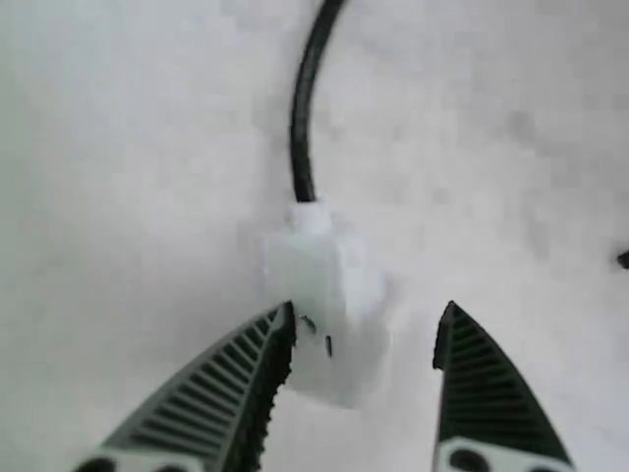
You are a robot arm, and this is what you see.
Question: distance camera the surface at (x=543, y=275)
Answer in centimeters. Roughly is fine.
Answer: The surface at (x=543, y=275) is at a depth of 13 cm.

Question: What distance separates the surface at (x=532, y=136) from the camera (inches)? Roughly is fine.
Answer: From where the picture was taken, the surface at (x=532, y=136) is about 5 in away.

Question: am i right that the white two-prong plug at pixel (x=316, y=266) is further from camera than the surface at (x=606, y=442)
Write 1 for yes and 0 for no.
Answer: 0

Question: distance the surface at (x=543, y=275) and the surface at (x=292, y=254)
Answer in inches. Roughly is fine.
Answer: The vector from the surface at (x=543, y=275) to the surface at (x=292, y=254) has a length of 3 in.

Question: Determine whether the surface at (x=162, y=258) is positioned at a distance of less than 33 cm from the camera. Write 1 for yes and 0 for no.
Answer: 1

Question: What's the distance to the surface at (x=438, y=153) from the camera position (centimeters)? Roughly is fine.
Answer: From where the picture was taken, the surface at (x=438, y=153) is about 12 cm away.

